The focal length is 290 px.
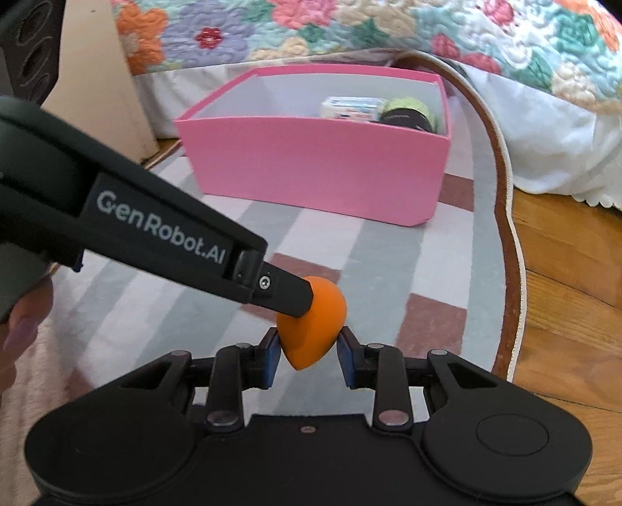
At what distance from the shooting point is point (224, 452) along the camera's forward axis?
4.7 cm

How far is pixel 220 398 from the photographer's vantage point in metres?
0.065

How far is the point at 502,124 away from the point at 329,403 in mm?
380

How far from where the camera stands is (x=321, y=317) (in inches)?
4.98

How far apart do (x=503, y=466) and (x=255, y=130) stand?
280mm

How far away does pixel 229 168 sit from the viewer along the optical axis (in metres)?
0.297

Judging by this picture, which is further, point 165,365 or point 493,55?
point 493,55

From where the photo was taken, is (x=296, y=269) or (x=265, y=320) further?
(x=296, y=269)

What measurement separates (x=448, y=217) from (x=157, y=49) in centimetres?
54.0

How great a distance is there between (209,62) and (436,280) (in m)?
0.489

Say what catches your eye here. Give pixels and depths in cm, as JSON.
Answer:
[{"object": "floral quilt", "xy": [350, 27], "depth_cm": 31.2}]

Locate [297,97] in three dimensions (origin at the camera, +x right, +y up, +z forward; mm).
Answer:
(-16, 266, 394)

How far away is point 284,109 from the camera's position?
419mm

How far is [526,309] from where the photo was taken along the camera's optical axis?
21.5 centimetres

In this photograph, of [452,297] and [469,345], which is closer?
[469,345]

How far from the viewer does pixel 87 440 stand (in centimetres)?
3.9

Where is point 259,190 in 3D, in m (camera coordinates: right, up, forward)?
(-0.054, 0.087, 0.312)

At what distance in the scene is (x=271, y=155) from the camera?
0.266 metres
